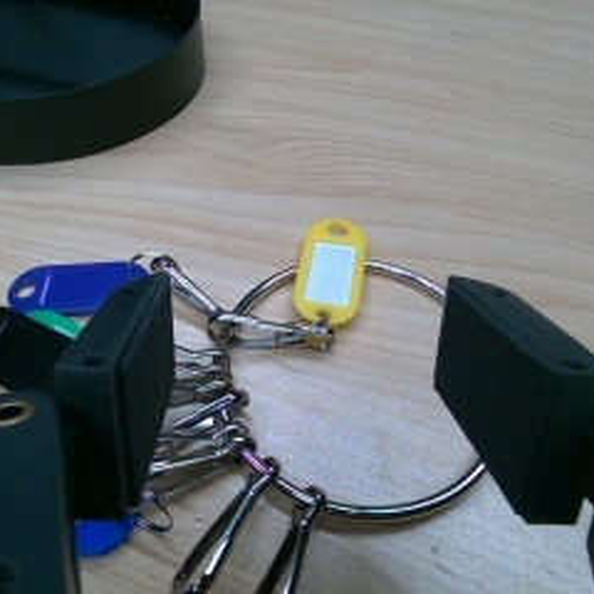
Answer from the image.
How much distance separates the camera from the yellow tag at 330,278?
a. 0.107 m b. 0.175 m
b.
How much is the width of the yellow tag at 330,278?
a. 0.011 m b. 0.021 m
b.
